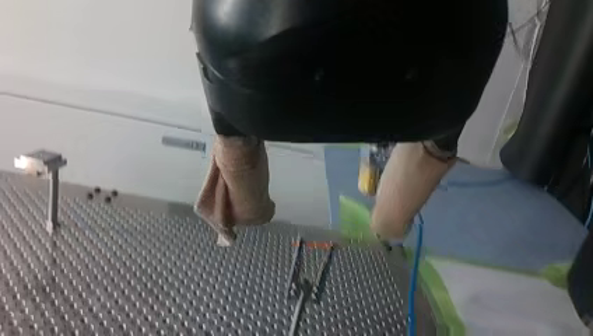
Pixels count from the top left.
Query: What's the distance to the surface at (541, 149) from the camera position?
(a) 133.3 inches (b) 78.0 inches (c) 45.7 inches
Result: c
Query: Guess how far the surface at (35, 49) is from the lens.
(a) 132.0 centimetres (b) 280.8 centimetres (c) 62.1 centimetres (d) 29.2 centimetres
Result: a
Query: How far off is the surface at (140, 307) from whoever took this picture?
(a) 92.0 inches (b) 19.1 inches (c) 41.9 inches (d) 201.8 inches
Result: b
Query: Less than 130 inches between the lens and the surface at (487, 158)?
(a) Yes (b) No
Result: a
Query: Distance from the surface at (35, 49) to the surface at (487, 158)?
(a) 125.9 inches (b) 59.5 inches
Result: b
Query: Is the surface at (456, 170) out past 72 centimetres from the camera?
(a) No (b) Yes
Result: b
